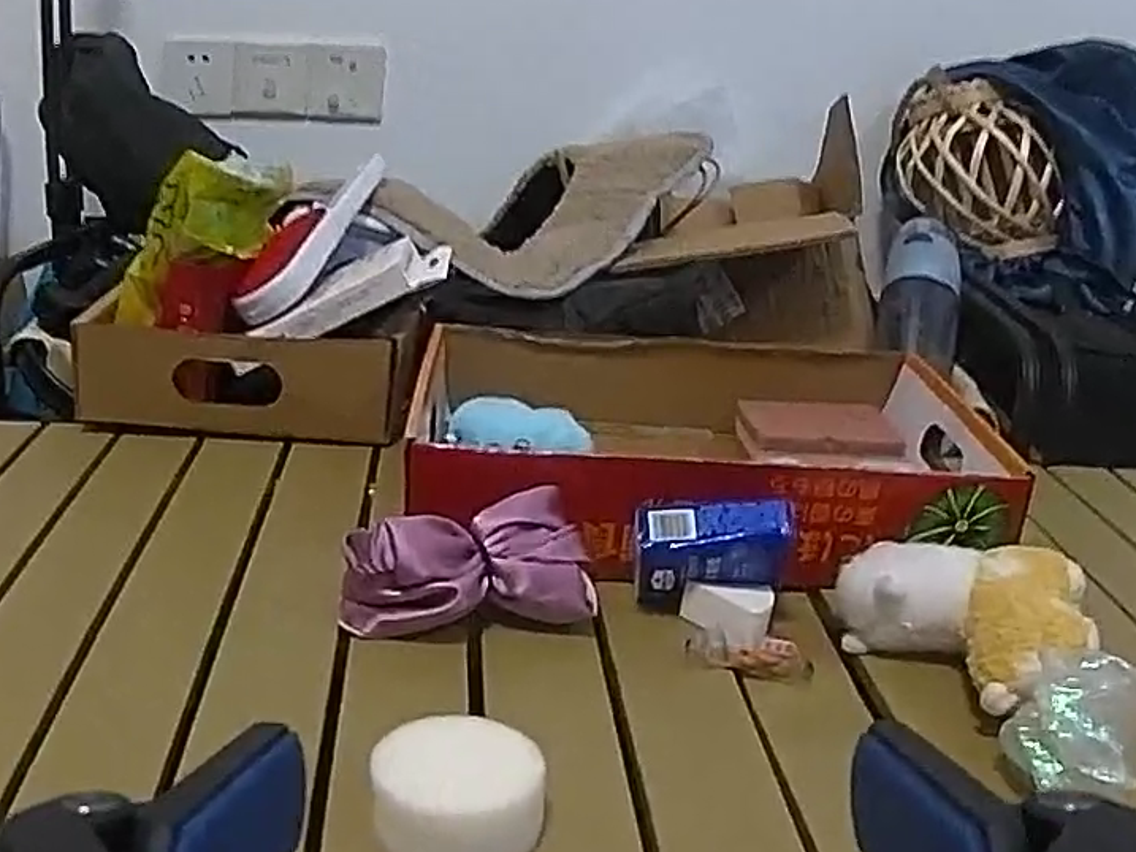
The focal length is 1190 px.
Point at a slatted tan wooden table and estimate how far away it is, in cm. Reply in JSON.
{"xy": [83, 570], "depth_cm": 56.7}
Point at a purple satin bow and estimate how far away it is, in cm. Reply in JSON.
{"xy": [466, 570], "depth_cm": 52.6}
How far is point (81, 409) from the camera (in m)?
0.745
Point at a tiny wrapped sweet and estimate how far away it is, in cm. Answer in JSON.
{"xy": [751, 658], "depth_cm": 53.2}
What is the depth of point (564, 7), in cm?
125.3
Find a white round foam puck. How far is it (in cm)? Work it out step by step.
Position in the image: (458, 792)
Edges: (371, 798), (547, 798)
Size in pixels = 547 - 371 = 176 px
Actual size ≈ 5.9 cm
Distance from the camera = focal length · actual size / size in pixels = 1190 · 5.9 / 176 = 39.9 cm
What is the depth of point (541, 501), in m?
0.562
